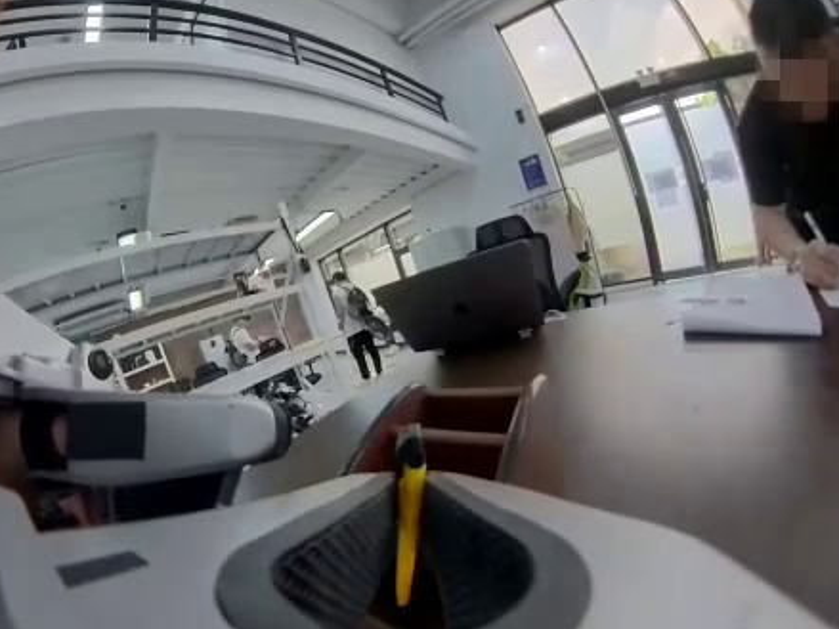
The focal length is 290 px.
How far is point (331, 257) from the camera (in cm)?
618.4
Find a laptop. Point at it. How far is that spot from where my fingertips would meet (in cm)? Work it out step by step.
Where the fingertips would meet: pixel (395, 461), depth ≈ 10.7 cm
Laptop: pixel (473, 303), depth ≈ 53.4 cm
Ahead = object depth - fingertip depth = 53.4 - 10.7 = 42.7 cm
Right of the fingertips ≈ 11.9 cm
Down from the fingertips ≈ -9.6 cm
Straight-line distance = √(ahead² + right² + down²) = √(42.7² + 11.9² + (-9.6)²) = 45.4 cm
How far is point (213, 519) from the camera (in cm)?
6.3
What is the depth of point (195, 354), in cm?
484.1
